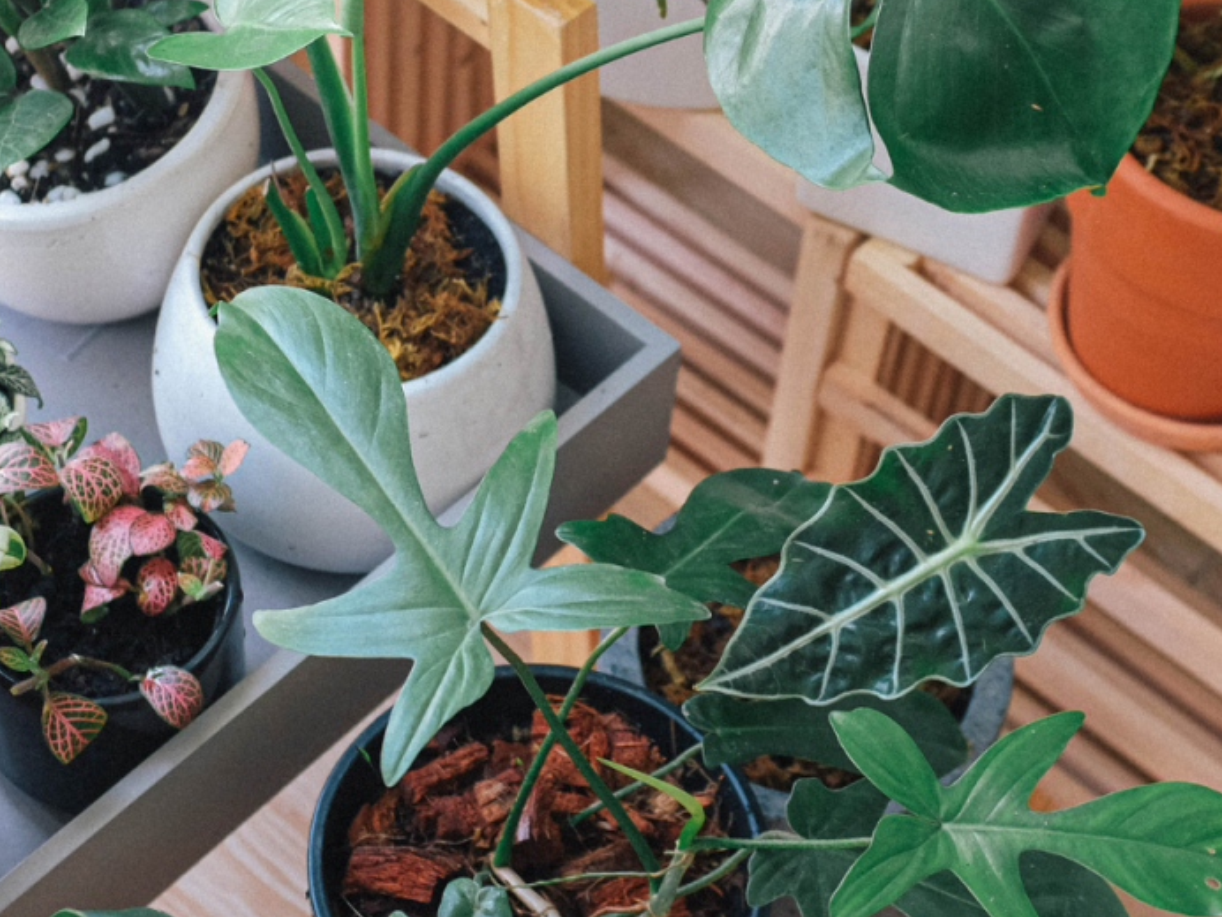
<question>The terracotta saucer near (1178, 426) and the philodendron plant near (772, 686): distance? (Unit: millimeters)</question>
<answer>380 millimeters</answer>
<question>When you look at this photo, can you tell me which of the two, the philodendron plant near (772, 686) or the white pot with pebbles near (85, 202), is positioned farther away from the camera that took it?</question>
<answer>The white pot with pebbles</answer>
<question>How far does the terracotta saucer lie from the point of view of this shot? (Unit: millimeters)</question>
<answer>1225 millimeters</answer>
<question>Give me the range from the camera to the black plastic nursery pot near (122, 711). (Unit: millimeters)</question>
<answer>954 millimeters</answer>
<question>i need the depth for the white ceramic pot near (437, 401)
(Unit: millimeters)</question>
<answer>1022 millimeters</answer>
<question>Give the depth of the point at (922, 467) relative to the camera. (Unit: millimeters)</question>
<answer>930 millimeters</answer>
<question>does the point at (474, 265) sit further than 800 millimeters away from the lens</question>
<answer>Yes</answer>
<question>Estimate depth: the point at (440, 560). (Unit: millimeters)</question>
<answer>865 millimeters</answer>
